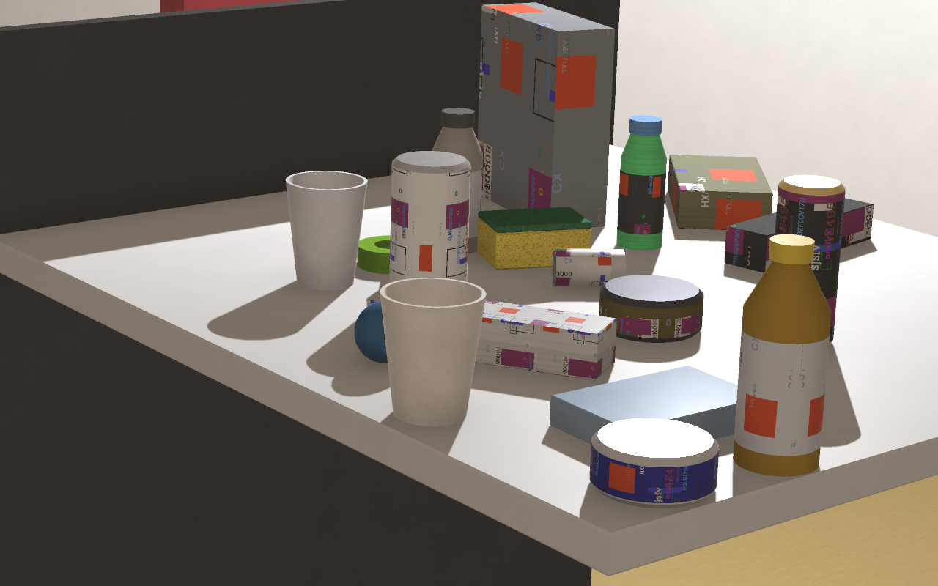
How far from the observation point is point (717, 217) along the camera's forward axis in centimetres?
214.9

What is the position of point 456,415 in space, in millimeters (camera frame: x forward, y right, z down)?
(1598, -9, 88)

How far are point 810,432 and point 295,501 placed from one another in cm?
94.4

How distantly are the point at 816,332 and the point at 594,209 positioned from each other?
2.186 ft

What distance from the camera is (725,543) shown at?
127.73 inches

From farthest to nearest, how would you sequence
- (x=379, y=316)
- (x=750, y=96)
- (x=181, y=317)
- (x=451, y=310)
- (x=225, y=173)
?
(x=750, y=96) > (x=225, y=173) > (x=181, y=317) > (x=379, y=316) > (x=451, y=310)

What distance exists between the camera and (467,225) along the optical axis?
73.73 inches

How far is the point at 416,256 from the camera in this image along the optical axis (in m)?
1.858

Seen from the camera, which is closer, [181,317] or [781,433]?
[781,433]

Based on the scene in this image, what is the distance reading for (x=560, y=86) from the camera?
209.0 centimetres

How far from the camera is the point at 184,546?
227.6cm

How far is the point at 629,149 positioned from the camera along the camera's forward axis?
2.056 metres

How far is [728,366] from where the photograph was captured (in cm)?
174.6

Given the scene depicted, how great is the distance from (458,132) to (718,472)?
23.23 inches

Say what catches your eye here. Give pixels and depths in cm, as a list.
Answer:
- can (429,216): 184.7 cm
- cup (431,347): 156.8 cm

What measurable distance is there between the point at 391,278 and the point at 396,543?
0.644m

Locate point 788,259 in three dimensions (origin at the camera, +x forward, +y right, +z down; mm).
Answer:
(1490, 213, -22)

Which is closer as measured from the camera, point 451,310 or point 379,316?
point 451,310
